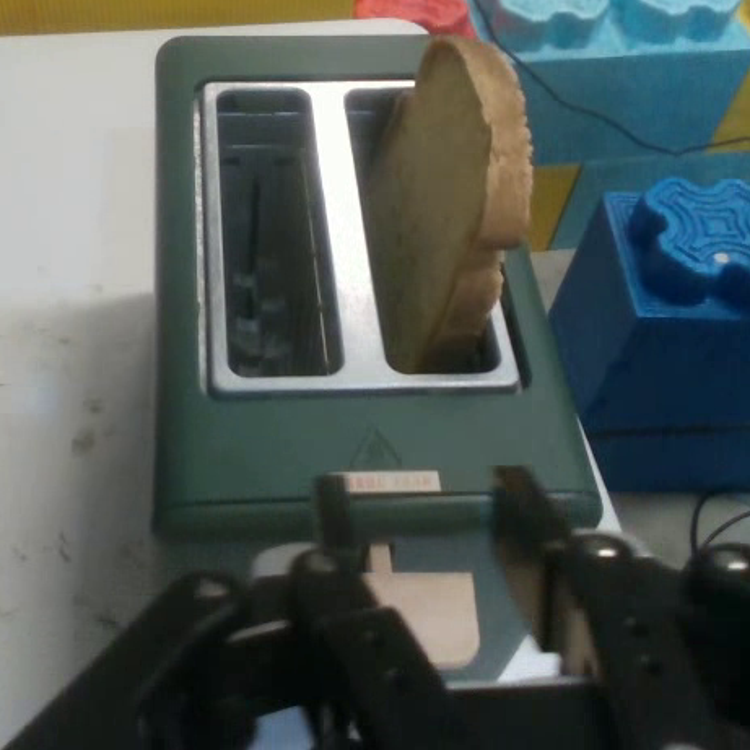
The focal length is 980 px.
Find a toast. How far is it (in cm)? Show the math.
Position in the image: (457, 181)
Endpoints: (449, 36), (449, 361)
Apparent span = 361 - 36 = 325 px
Actual span ~ 10.5 cm
Depth = focal length * actual span / apparent span = 980 * 10.5 / 325 = 31.7 cm
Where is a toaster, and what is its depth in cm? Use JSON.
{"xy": [212, 459], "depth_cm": 27.4}
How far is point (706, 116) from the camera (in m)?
1.15
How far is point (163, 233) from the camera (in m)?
0.33
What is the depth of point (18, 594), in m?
0.41
